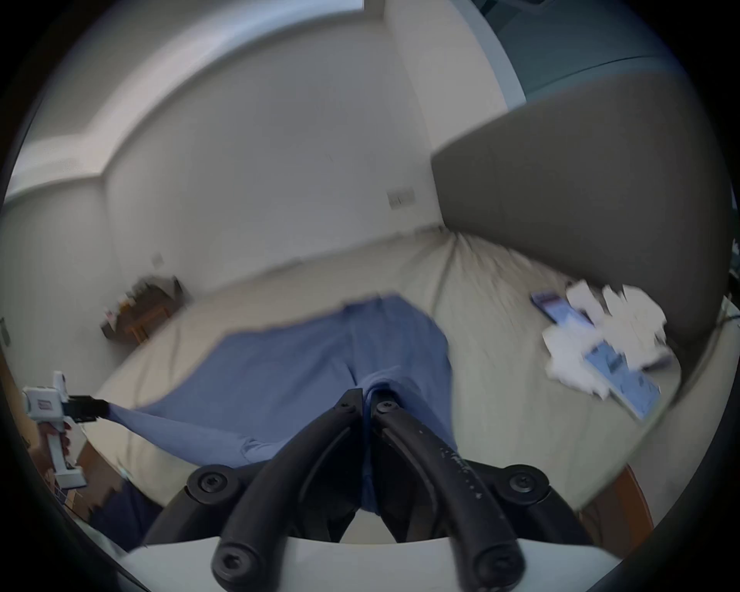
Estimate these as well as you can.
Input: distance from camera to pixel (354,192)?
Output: about 132.8 cm
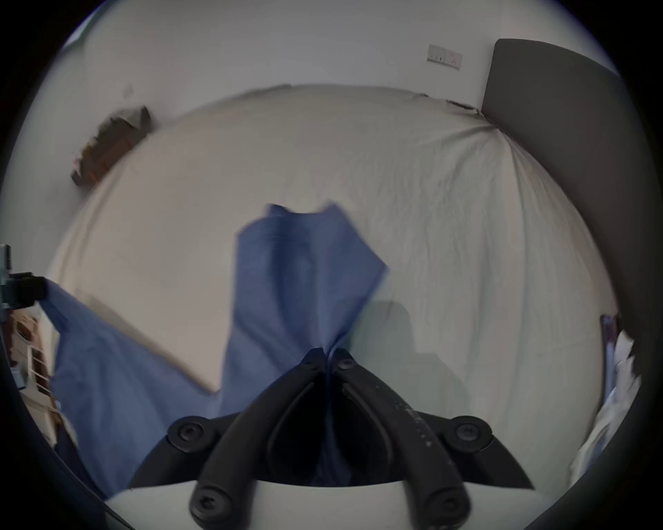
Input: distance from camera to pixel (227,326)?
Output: about 12.6 cm
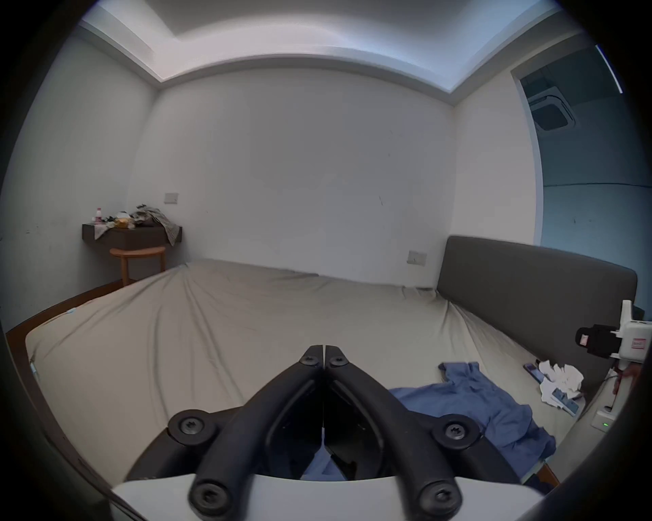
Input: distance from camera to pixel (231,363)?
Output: about 42.0 cm
